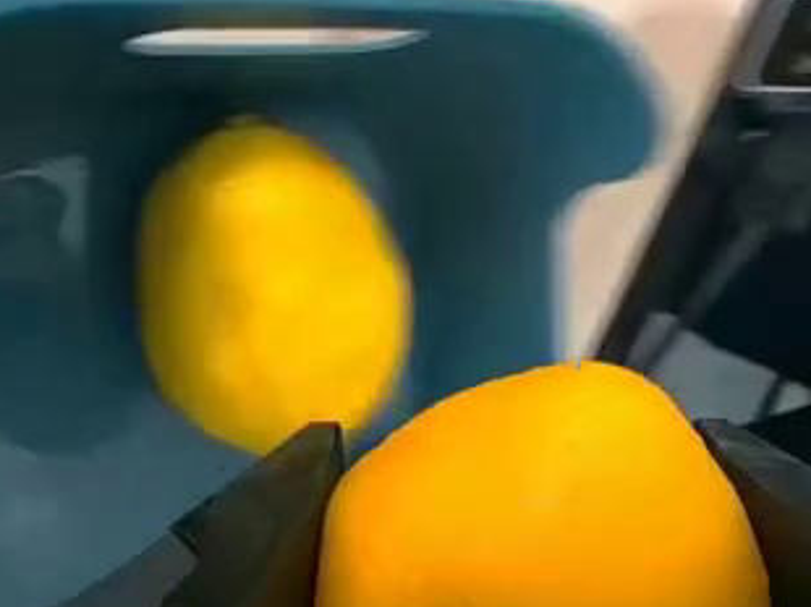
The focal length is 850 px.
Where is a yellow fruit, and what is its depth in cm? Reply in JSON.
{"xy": [273, 278], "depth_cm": 15.3}
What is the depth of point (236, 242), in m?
0.15
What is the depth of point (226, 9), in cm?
10.8
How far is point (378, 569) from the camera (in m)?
0.07
